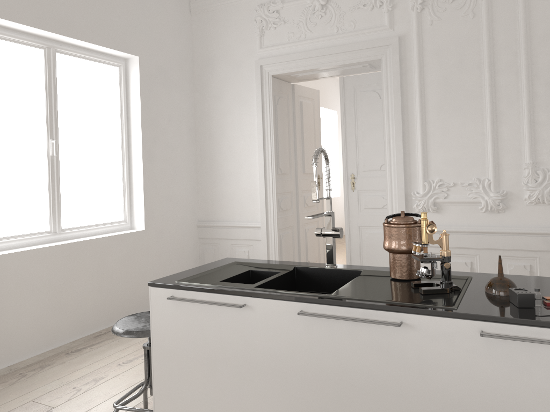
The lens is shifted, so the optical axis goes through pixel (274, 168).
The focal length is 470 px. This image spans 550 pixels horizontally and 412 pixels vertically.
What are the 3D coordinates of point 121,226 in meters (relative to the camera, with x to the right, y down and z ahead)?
(-1.54, 0.58, 4.75)

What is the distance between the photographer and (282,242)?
17.3 ft

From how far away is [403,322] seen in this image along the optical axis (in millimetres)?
1579

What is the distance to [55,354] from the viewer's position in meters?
3.69

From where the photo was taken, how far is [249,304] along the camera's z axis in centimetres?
186

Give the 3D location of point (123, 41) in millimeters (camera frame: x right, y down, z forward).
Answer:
(-1491, -1250, 4666)

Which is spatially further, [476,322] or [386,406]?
[386,406]

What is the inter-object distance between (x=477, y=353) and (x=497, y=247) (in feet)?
9.56

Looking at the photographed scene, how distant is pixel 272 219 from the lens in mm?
5130

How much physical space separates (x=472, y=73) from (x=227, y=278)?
3.12 m

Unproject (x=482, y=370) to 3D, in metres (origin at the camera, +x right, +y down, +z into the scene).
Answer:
(0.64, 0.63, 1.47)

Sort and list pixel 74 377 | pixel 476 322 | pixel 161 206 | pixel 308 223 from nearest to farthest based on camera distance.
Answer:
pixel 476 322 < pixel 74 377 < pixel 161 206 < pixel 308 223

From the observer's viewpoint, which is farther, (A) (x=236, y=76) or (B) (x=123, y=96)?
(A) (x=236, y=76)

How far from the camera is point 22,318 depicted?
143 inches

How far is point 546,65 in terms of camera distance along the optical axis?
3923 mm

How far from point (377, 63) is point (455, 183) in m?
1.43

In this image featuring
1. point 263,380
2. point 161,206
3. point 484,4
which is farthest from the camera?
point 161,206

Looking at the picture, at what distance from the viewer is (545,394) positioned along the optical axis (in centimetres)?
139

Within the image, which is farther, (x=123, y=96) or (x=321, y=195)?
(x=321, y=195)

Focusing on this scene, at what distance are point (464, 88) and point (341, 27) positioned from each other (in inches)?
52.9

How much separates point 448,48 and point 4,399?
433 cm

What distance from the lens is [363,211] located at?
207 inches

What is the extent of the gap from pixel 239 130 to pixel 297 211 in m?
1.19
